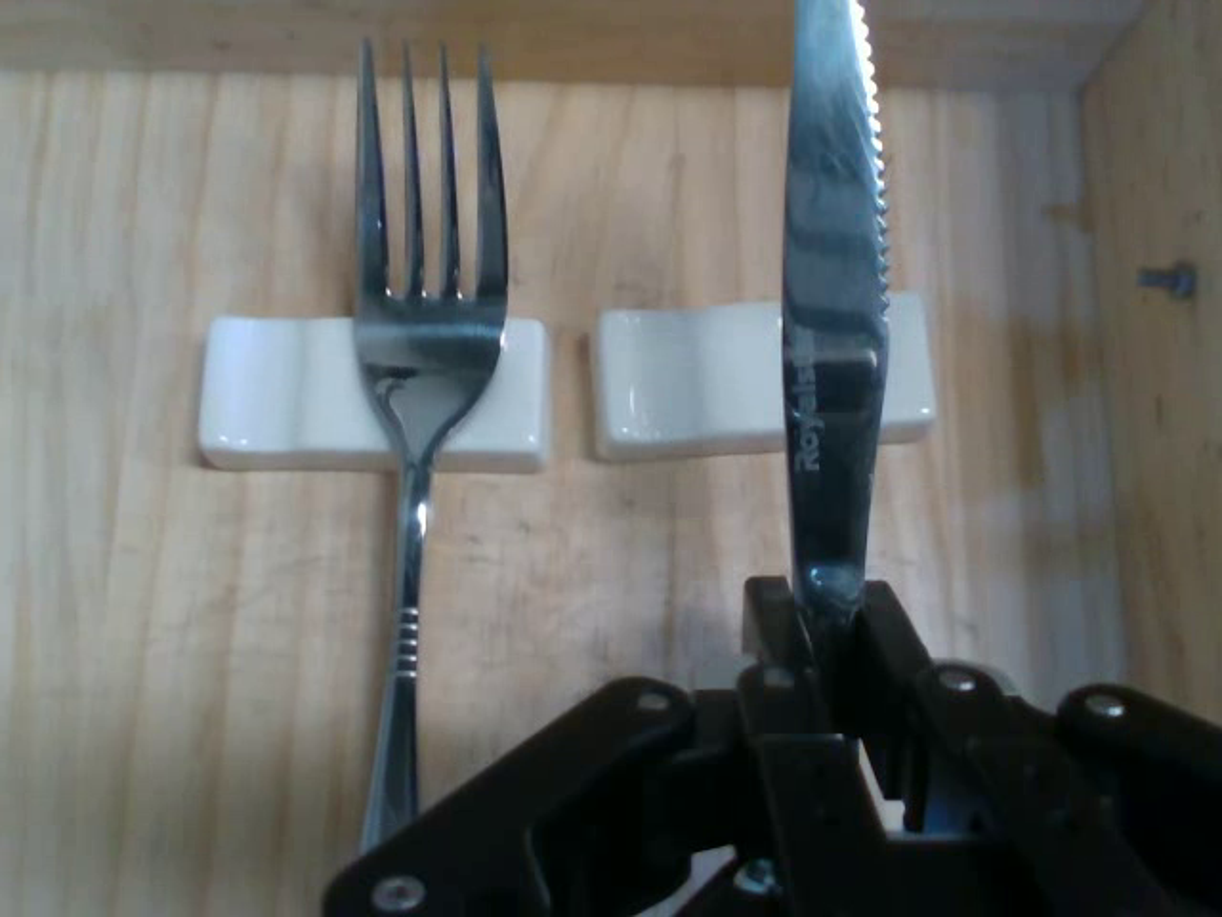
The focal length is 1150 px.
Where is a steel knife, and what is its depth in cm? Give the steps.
Pixel: (833, 327)
Edge pixels: (781, 339), (888, 339)
Apparent size = 888 - 781 = 107 px
Physical size: about 1.5 cm
Distance = focal length * physical size / apparent size = 1150 * 1.5 / 107 = 16.1 cm
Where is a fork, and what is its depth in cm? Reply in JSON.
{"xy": [422, 342], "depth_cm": 24.9}
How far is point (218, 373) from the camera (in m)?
0.252
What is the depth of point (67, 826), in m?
0.245
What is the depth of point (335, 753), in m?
0.250
